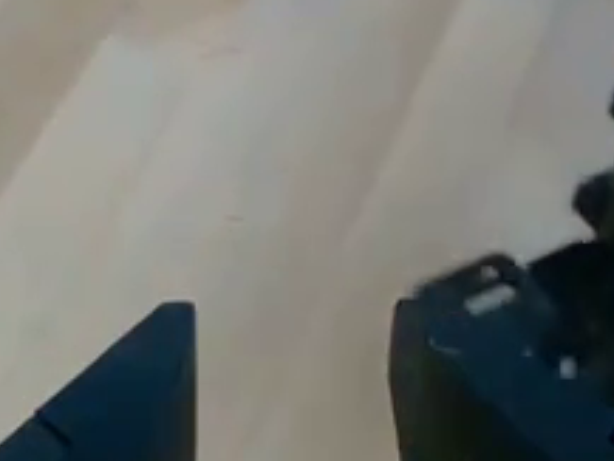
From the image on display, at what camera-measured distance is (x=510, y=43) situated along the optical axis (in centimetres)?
47.6

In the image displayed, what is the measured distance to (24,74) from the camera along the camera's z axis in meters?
0.398

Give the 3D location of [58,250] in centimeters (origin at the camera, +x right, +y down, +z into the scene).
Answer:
(-10.5, 0.8, 37.7)

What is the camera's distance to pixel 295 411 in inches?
15.09

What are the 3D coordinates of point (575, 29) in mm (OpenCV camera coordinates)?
(137, -105, 489)

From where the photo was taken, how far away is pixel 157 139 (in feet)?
1.331

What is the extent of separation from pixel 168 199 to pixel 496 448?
0.332 metres

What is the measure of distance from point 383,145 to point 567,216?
0.309 ft

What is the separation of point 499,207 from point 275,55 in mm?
127

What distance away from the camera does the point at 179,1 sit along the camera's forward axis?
0.433m

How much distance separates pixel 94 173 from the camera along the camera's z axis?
1.287 ft

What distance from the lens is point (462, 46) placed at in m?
0.467

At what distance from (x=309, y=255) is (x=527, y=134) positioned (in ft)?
0.432

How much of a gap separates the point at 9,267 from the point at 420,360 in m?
0.306

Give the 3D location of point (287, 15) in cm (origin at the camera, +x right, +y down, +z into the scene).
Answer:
(-1.1, -10.5, 44.6)

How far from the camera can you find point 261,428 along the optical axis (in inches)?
14.84

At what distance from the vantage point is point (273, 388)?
38.4 centimetres
